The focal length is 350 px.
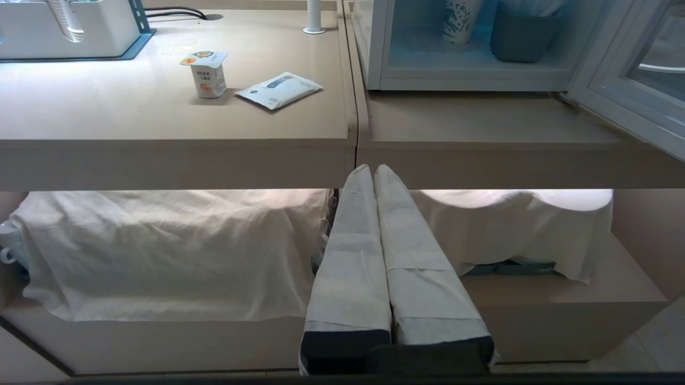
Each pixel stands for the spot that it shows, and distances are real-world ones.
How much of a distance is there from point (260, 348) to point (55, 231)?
57.2cm

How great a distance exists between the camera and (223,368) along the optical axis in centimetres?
104.8

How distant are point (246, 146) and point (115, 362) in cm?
89.6

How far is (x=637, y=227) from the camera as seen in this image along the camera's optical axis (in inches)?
38.07

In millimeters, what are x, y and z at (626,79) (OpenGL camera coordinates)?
(425, 178, -516)

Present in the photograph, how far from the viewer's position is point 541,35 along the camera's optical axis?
0.559 meters

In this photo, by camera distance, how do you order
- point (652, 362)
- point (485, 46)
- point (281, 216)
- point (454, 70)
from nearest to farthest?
point (454, 70) < point (485, 46) < point (281, 216) < point (652, 362)

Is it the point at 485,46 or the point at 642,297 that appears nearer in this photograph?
the point at 485,46

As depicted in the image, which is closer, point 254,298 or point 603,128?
point 603,128

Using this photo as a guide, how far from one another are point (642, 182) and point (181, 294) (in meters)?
0.972

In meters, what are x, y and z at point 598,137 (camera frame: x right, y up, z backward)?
(0.394, 0.094, -0.532)

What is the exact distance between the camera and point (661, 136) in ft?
1.523

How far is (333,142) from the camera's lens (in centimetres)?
50.7

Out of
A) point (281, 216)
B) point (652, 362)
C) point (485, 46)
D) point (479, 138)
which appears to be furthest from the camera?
point (652, 362)

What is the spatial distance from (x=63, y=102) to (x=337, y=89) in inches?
17.72

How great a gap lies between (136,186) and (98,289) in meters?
0.466

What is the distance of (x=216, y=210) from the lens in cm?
81.5

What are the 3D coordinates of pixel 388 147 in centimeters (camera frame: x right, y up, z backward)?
(6.8, 7.5, -51.4)

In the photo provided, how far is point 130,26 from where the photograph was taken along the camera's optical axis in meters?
0.744

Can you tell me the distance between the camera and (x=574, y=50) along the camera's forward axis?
1.864ft

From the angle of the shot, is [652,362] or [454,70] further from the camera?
[652,362]

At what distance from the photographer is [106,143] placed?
493 mm

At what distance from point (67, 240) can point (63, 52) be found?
41.4 cm
